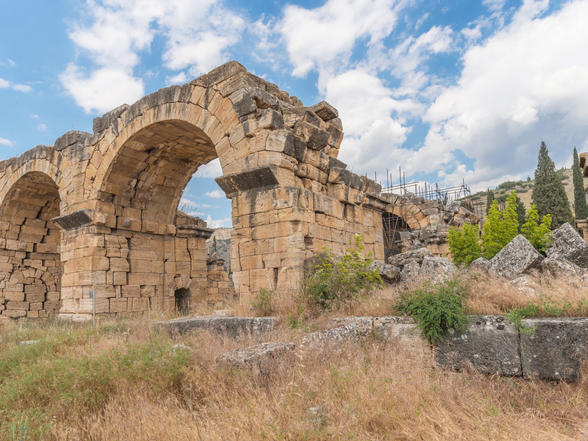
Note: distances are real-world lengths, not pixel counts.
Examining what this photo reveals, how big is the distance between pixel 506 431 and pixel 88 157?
10.6 m

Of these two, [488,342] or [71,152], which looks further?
[71,152]

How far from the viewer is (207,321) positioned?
20.1ft

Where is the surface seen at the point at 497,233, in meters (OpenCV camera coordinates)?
(3.77, 0.23, 8.17)

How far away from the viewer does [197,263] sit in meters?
12.7

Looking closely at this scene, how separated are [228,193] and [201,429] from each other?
196 inches

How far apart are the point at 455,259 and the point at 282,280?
13.9 feet

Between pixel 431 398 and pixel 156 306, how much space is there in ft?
28.1

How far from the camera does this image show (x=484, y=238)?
8.25 meters

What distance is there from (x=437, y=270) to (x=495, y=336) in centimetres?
177

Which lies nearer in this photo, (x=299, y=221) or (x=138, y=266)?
(x=299, y=221)

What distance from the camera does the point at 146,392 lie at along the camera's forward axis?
385cm

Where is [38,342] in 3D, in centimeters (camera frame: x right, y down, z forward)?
(-363, 174, 615)

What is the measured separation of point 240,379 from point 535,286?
3090 mm

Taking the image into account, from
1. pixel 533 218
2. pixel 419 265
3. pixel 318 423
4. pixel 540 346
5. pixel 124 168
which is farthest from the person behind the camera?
pixel 124 168

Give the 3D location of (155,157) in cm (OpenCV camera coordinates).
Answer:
(-344, -157, 1076)

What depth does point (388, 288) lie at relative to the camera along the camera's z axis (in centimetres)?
614

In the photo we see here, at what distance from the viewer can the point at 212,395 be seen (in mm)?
3727

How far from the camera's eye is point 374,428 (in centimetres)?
301

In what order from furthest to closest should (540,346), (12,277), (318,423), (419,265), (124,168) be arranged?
(12,277)
(124,168)
(419,265)
(540,346)
(318,423)

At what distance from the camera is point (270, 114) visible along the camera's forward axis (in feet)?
24.0

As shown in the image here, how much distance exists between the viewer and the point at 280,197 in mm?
7001

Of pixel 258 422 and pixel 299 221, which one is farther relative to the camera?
pixel 299 221
